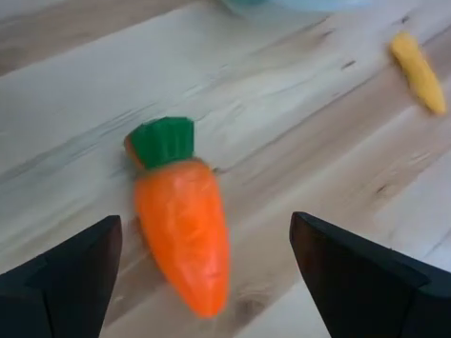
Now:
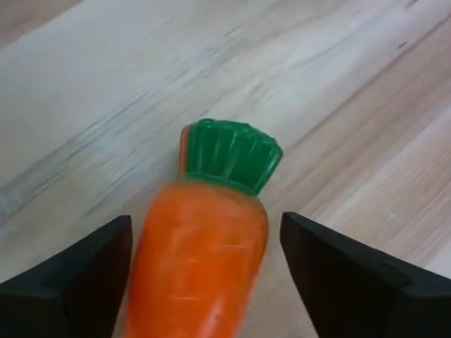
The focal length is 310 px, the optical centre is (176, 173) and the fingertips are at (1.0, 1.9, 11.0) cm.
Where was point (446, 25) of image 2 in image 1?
[366, 85]
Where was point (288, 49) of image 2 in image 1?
[261, 84]
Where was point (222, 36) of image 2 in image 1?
[217, 68]
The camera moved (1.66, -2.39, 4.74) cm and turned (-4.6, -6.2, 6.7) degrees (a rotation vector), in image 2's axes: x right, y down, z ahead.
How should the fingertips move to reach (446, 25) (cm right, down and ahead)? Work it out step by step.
Match in image 1: (366, 85)
Lens distortion: small
With the camera's turn undone = (366, 85) rotated by (4.6, 6.2, -6.7) degrees = (408, 23)
Shift in x = 408 - 446 = -38 px
Pixels from centre = 408 - 176 = 232 px
Depth = (focal length * move right - pixels from centre * move ahead) / shift = (310 * 1.66 - 232 * 4.74) / (-38) = (514.6 - 1099.68) / (-38) = -585.08 / (-38) = 15.4 cm
Right of the camera ≈ 13.6 cm
Down from the camera ≈ -7.5 cm
From the fingertips = (right, down, depth) - fingertips = (13.6, -7.5, 15.4) - (1.0, 1.9, 11.0) = (12.6, -9.4, 4.4) cm
Between the fingers? no
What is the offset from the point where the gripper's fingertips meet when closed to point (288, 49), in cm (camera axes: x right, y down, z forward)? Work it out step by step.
Match in image 1: (261, 84)
Lens distortion: small
With the camera's turn undone = (261, 84) rotated by (4.6, 6.2, -6.7) degrees = (288, 41)
Shift in y = 41 - 49 = -8 px, too small to triangulate
Depth by eye ≈ 13.5 cm
Right of the camera = (x - centre x) * depth / focal length = (288 - 176) * 13.5 / 310 = 4.9 cm
Down from the camera = (y - centre y) * depth / focal length = (49 - 173) * 13.5 / 310 = -5.4 cm
From the fingertips = (right, down, depth) - fingertips = (4.9, -5.4, 13.5) - (1.0, 1.9, 11.0) = (3.9, -7.3, 2.5) cm
Between the fingers? no
